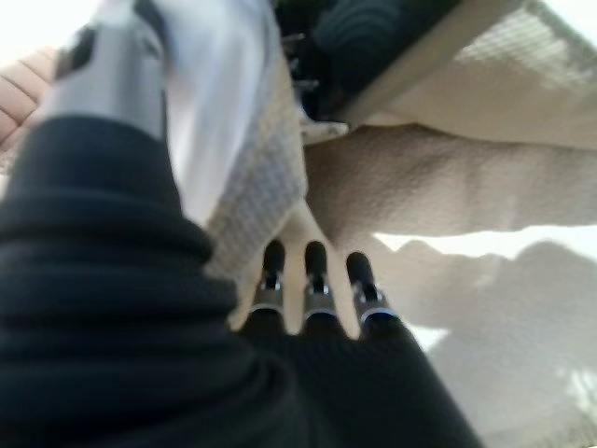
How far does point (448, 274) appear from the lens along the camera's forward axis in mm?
252

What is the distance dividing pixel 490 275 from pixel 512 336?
0.05m

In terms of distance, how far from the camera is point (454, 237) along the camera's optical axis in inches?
10.02

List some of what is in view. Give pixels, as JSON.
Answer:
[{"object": "cloth", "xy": [218, 103]}]

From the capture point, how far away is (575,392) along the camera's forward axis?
244 millimetres

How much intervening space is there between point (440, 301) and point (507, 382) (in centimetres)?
8.1

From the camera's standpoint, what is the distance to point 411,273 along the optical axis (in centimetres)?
25.5

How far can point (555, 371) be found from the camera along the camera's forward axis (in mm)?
244

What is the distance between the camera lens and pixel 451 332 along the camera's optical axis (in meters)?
0.25

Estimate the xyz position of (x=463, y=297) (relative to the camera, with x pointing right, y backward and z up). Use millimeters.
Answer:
(156, -251, -77)

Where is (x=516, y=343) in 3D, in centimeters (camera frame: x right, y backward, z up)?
(19.6, -24.5, -11.3)

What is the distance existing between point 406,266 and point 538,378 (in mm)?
136

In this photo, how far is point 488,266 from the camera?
252 mm

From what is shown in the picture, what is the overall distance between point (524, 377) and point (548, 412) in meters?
0.04

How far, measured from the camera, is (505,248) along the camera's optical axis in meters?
0.25
